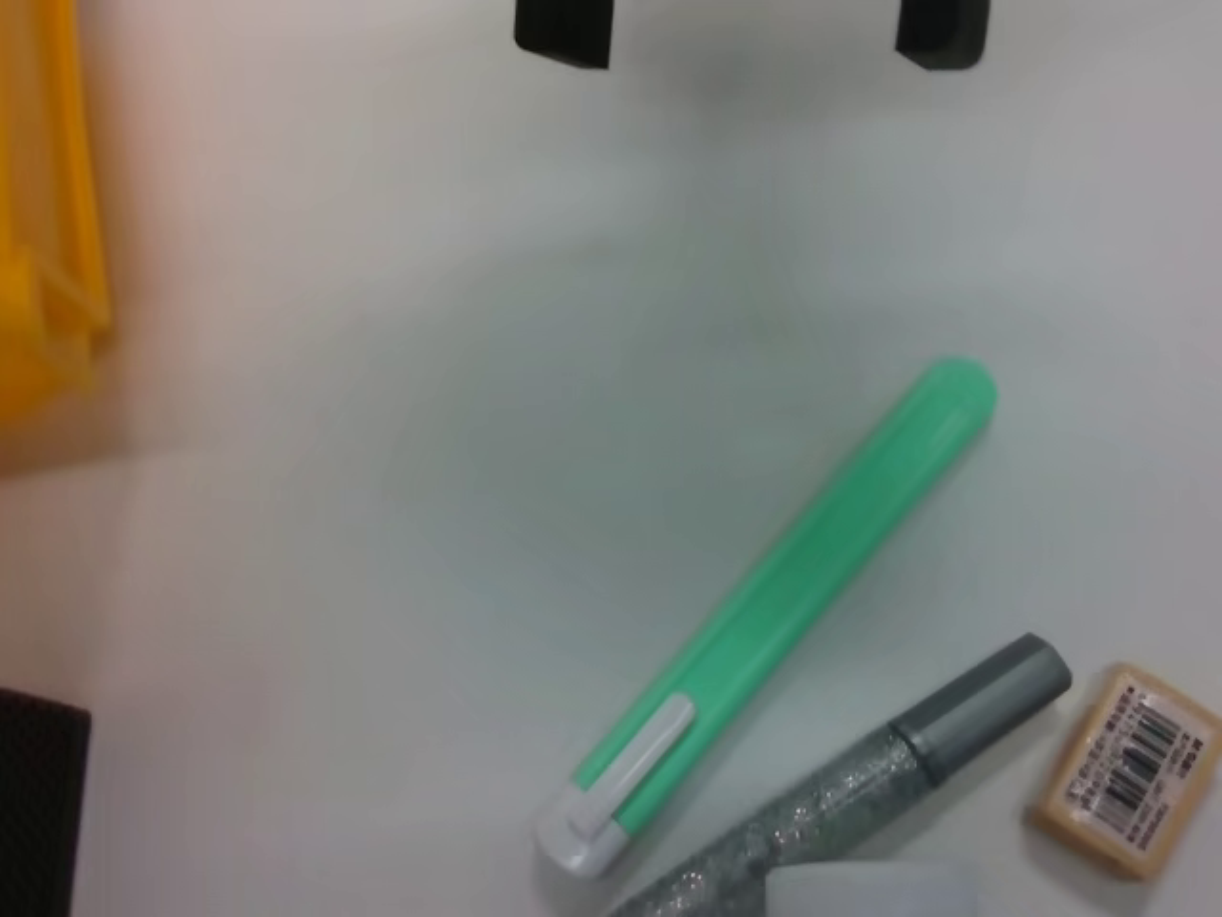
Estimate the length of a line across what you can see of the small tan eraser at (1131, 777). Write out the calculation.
True size ≈ 3.2 cm
Endpoints: (1087, 854), (1180, 693)
Size in pixels = √((1180 − 1087)² + (854 − 693)²) = 186 px
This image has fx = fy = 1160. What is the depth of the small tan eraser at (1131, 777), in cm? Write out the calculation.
Depth = focal length × true size / size in pixels = 1160 × 3.2 / 186 = 20.0 cm
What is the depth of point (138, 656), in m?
0.24
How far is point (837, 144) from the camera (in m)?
0.27
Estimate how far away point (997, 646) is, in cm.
23.2
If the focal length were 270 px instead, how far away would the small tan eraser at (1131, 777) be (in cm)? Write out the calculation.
Depth = focal length × true size / size in pixels = 270 × 3.2 / 186 = 4.6 cm
